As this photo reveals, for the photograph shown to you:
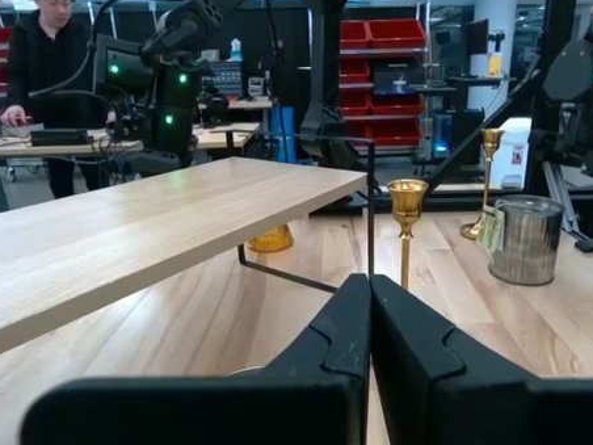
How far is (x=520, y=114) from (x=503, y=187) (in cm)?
13.9

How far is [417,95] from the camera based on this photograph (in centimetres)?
319.6

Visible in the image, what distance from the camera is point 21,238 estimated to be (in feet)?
0.981

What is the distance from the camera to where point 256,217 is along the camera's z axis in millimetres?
312

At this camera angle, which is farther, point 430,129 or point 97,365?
point 430,129

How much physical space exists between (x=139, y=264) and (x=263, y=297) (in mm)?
264

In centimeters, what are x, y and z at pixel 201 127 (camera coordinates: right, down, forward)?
(-55.8, -56.0, 257.7)

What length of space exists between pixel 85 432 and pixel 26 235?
31.1cm

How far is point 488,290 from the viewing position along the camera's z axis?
47.5 centimetres

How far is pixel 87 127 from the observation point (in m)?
2.420

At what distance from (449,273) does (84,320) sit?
0.423m

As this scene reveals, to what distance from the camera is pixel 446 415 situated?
52mm

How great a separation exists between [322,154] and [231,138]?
153.6 centimetres

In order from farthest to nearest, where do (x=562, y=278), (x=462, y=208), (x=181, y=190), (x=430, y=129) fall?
(x=430, y=129)
(x=462, y=208)
(x=562, y=278)
(x=181, y=190)

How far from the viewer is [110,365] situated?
15.66 inches

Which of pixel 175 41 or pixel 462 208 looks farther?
pixel 462 208

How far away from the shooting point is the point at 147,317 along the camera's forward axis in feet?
1.552

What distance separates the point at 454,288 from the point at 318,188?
0.227m

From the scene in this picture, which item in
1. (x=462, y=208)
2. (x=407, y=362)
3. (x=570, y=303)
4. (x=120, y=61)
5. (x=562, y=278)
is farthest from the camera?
(x=462, y=208)

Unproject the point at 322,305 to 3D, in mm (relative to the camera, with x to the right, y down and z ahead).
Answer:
(29, 92, 471)

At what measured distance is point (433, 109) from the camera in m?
3.263

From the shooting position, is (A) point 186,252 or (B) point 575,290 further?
(B) point 575,290

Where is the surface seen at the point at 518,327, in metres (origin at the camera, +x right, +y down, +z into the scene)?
(0.222, 0.105, 0.405)
